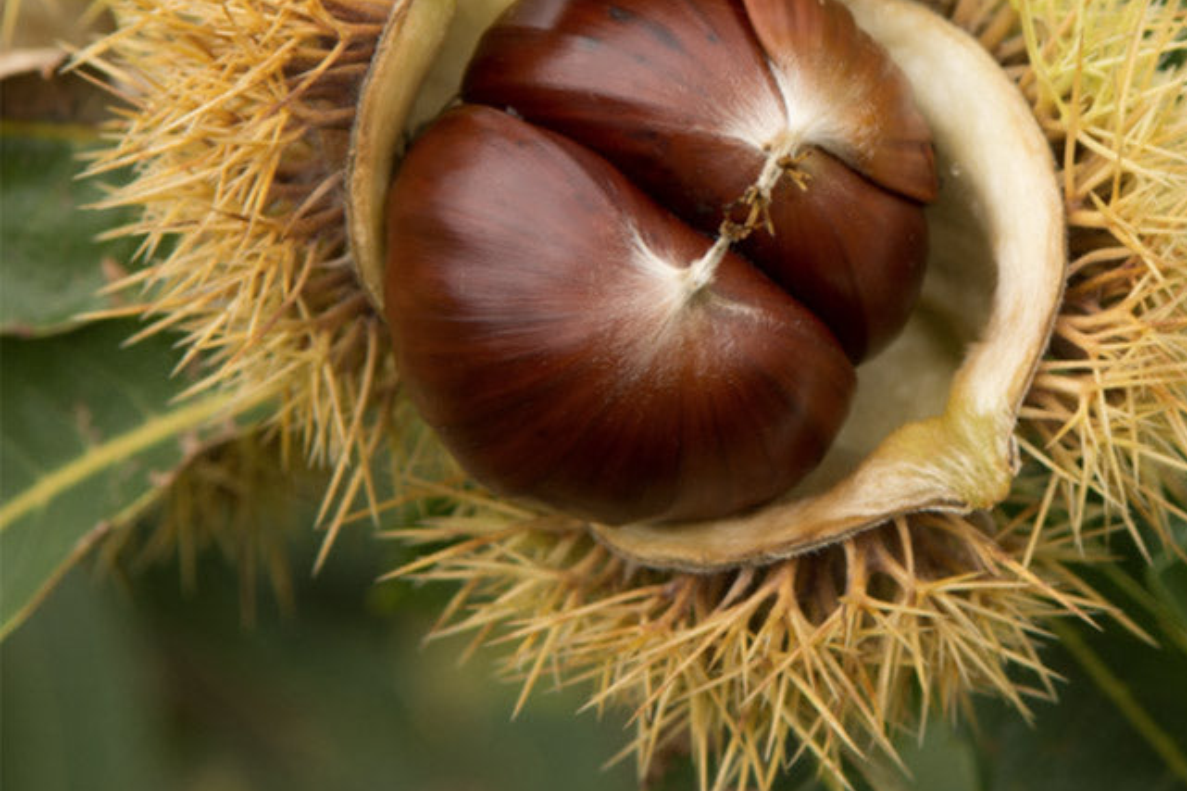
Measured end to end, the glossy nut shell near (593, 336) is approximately 31 millimetres.
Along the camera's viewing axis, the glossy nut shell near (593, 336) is 143 millimetres out.
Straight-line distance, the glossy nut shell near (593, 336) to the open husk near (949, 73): 32 millimetres.
